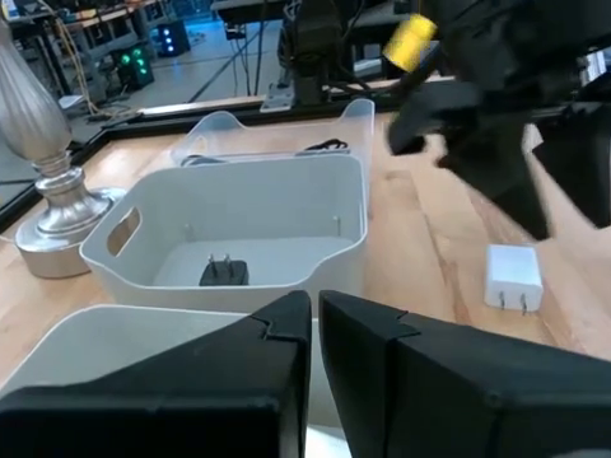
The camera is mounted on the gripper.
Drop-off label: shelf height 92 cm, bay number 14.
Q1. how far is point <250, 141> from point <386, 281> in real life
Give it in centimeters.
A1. 36.7cm

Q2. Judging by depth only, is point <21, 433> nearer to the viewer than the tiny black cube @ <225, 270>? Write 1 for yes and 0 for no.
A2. 1

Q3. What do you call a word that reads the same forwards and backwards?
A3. A palindrome

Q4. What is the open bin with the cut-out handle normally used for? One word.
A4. Storage

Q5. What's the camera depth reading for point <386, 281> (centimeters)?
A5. 33.8cm

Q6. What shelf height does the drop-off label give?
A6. The label gives a shelf height of 92 cm.

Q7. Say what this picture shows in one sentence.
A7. A close-up from a robot gripper shows a wooden table with light plastic bins, small plug-in adapters and another dark gripper at the right.

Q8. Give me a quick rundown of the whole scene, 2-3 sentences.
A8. Dark gripper fingers point over a wooden tabletop holding several plastic bins, with a black plug adapter in one and a white one out on the table. A silvery lamp-like base stands on the left and a blurry dark gripper reaches in from the right. Behind the table is a cluttered workspace with cables and computers with glowing lights.

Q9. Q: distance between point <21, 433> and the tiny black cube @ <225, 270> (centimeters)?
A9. 30.8cm

